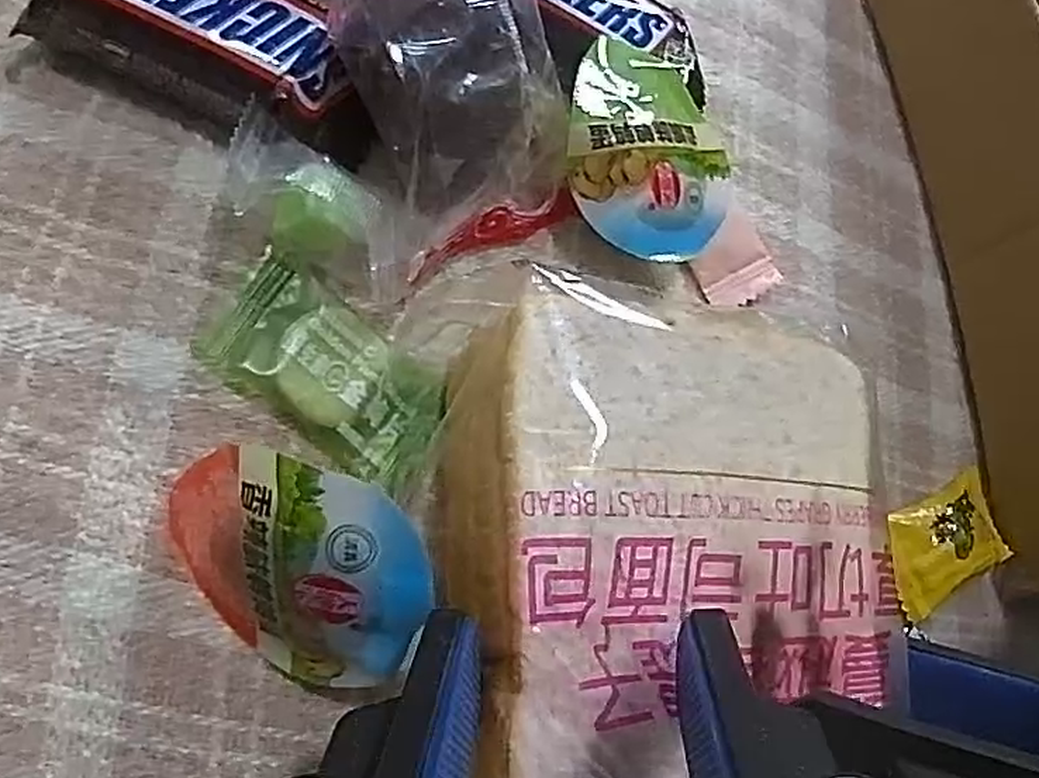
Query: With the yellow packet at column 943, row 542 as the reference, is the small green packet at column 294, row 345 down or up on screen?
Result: Up
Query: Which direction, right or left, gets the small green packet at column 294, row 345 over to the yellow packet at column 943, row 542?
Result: Right
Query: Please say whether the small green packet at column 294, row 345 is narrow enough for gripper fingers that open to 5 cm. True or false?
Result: True
